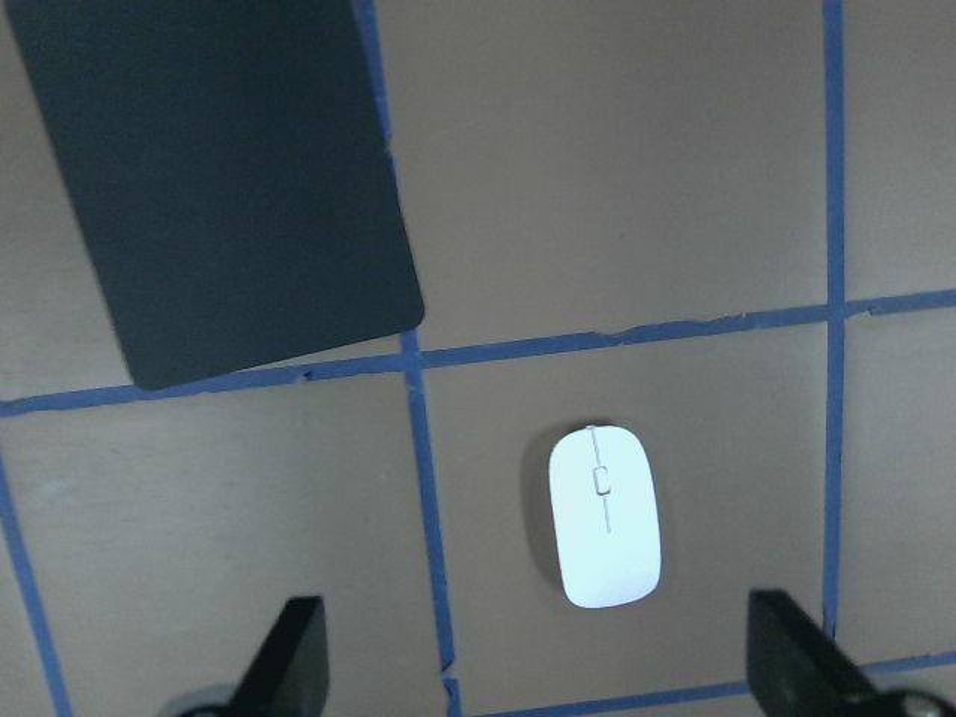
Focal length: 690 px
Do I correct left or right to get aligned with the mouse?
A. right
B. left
A.
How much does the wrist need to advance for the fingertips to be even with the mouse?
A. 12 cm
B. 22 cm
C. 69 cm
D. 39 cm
B.
